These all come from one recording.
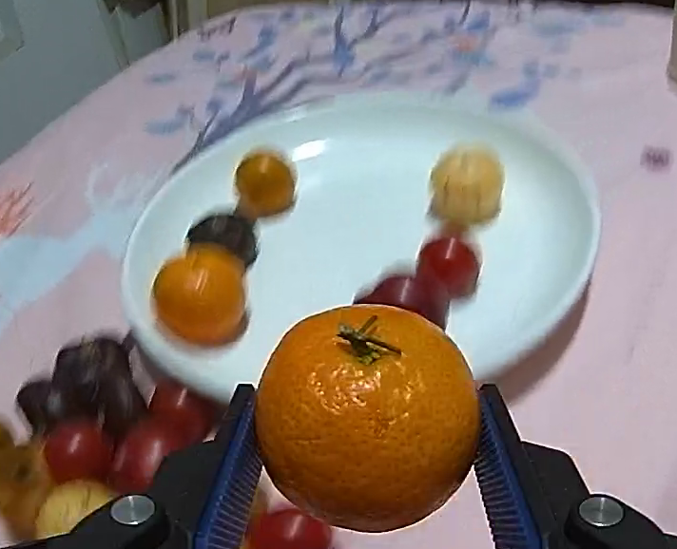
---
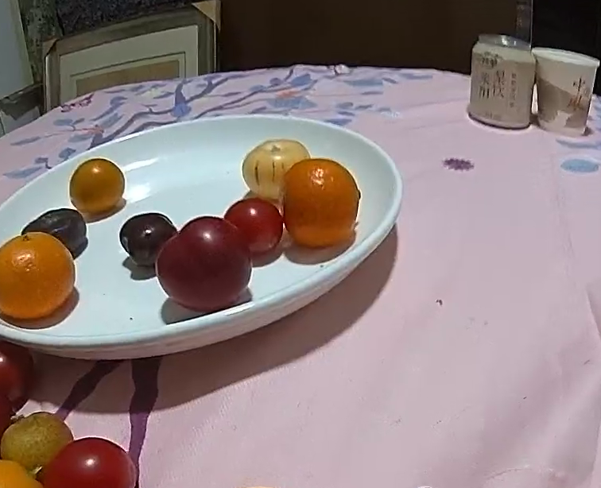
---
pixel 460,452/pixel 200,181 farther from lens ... Pixel 200,181
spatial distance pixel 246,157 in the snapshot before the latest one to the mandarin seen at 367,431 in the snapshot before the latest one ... 28.0 cm
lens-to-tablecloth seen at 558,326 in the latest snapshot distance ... 20.1 cm
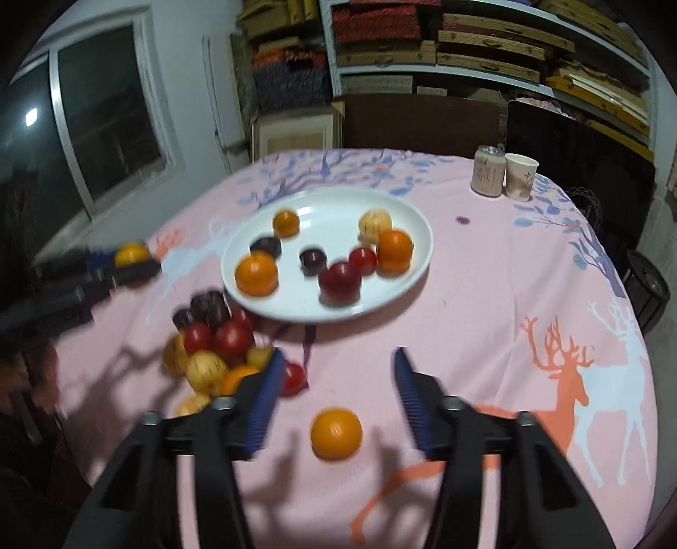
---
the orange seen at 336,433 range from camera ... 14.9 cm
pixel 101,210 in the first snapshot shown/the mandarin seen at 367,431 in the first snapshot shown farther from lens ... Pixel 101,210 in the first snapshot shown
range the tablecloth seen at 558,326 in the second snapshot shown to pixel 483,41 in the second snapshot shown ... 34.8 cm
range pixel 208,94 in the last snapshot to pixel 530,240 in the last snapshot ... 170.8 cm
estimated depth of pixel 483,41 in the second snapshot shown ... 44.1 cm
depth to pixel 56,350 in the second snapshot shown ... 17.2 cm
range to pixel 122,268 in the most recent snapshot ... 12.7 cm
